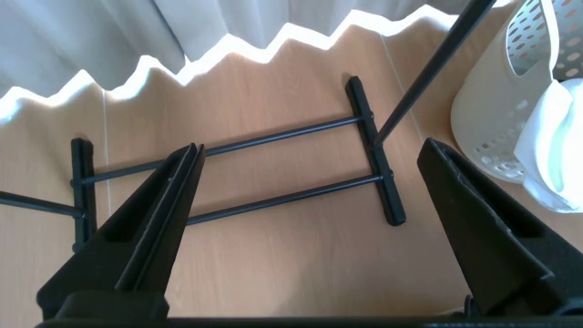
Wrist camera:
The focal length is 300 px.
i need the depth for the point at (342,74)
86.6 centimetres
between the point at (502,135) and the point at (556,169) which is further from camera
The point at (502,135)
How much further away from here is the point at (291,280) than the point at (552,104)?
25.9 centimetres
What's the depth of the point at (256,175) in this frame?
78.5 centimetres
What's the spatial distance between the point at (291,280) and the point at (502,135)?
54.2 centimetres
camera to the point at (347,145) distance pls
80.2 centimetres
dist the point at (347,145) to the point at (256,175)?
25.5 centimetres
